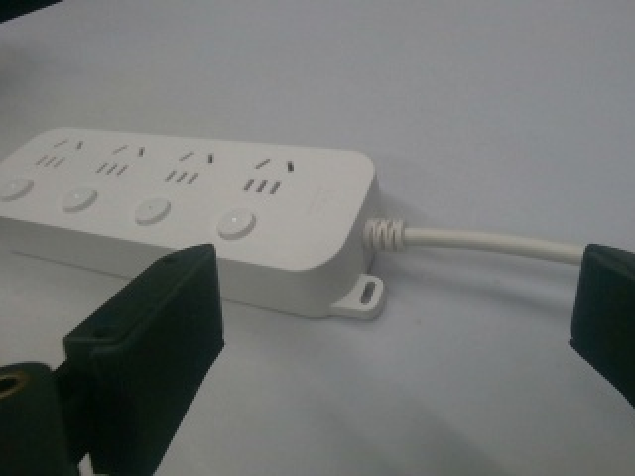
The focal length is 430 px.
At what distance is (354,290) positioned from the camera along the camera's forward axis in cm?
16.7

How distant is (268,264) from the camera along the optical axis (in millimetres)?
156

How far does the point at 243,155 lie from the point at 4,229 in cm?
12.2

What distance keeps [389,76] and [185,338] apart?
0.848 feet

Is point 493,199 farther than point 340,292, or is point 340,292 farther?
point 493,199

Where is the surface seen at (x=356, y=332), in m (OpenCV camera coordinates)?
(0.015, 0.036, 0.165)

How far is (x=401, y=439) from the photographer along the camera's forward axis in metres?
0.14

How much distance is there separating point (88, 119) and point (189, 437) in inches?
10.52

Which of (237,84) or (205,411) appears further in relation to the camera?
(237,84)

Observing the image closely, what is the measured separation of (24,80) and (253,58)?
22.0cm

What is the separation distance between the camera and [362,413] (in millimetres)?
144

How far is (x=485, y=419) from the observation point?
0.13 m

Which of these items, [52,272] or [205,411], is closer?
[205,411]

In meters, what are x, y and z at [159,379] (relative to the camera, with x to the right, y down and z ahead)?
(-0.025, 0.023, 0.070)

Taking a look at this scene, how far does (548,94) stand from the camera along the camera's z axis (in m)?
0.24

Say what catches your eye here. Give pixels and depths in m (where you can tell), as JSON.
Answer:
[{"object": "cable", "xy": [524, 246]}, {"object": "power strip", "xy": [177, 213], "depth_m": 0.186}]

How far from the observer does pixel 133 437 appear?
0.212 feet

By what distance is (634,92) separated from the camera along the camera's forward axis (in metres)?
0.23
